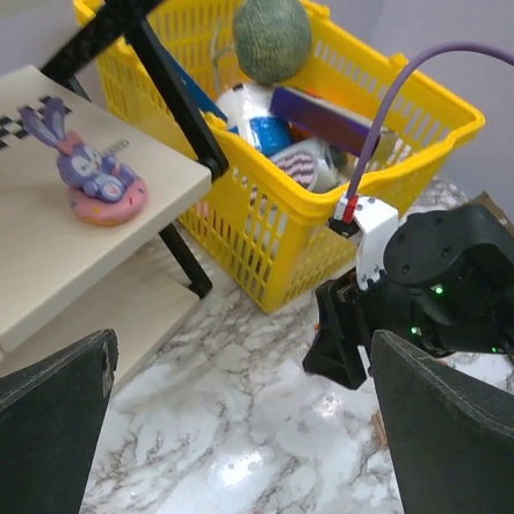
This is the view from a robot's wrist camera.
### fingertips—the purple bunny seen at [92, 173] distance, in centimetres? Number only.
25.2

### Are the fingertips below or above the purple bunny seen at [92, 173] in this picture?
below

